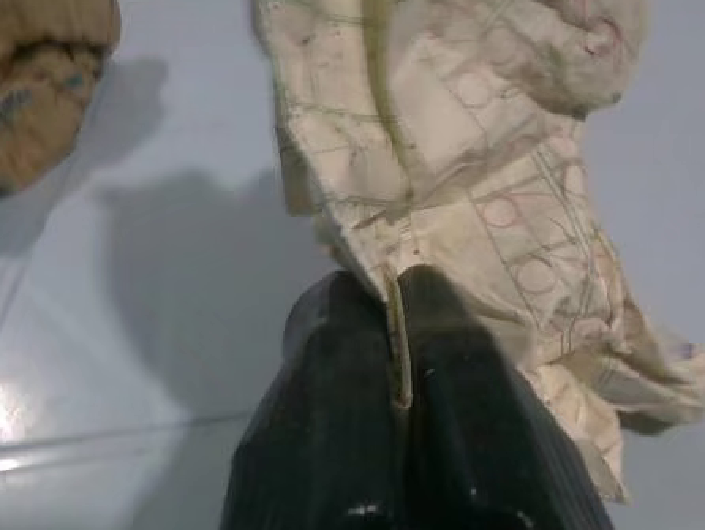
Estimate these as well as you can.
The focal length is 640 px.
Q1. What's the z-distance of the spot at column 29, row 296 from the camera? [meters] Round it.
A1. ~0.15 m

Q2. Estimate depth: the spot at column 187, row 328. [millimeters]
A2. ~149 mm

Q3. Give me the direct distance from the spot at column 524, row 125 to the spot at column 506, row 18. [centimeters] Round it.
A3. ~2 cm

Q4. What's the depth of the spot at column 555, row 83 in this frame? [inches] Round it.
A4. ~5 in

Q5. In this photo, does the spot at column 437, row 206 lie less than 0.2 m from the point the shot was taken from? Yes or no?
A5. Yes

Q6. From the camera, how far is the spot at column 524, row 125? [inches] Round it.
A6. ~5 in

